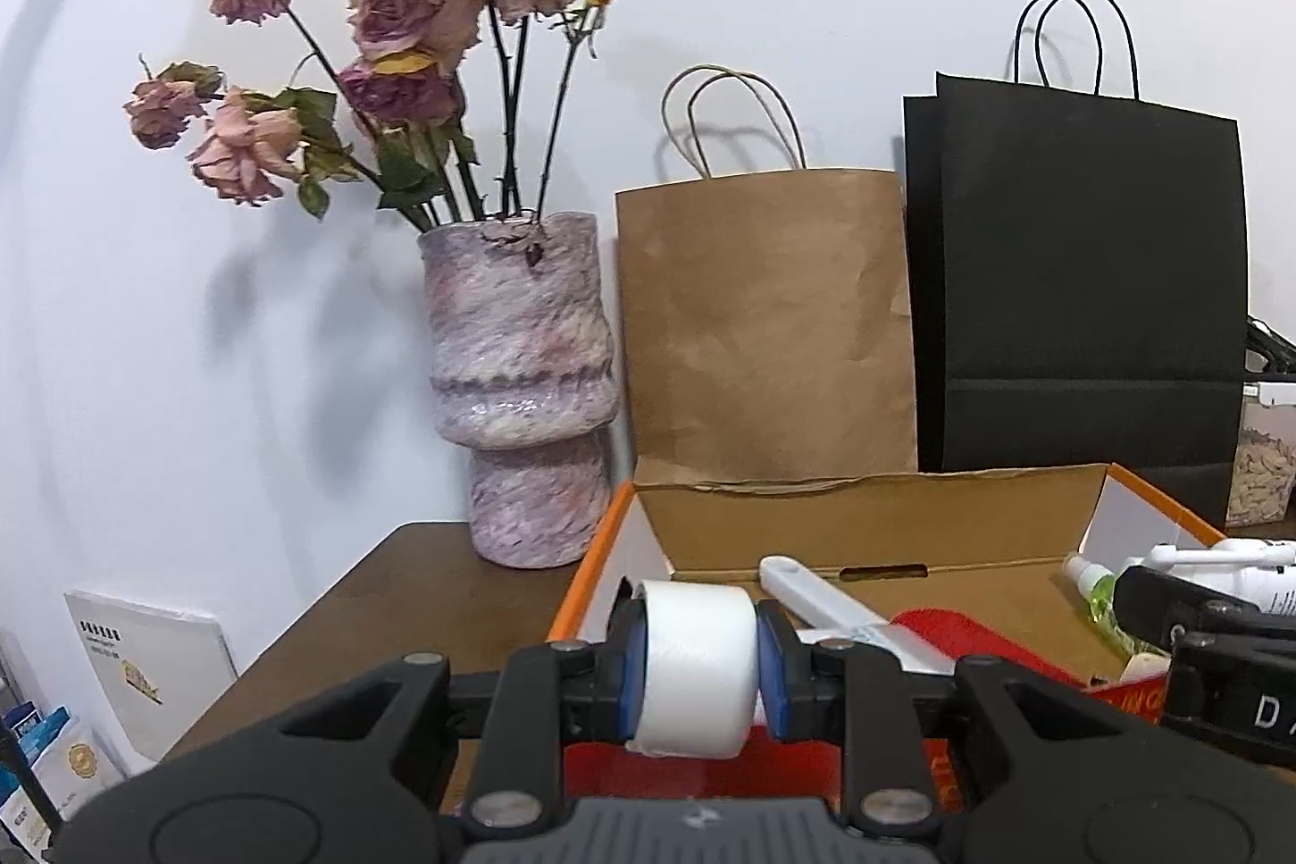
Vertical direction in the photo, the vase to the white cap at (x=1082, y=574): down.
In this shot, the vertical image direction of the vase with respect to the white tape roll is up.
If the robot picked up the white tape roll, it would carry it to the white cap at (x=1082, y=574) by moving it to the right in the frame.
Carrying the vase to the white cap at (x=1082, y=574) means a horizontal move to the right in the frame.
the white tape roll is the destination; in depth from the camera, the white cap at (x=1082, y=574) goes closer
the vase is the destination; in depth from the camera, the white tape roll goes farther
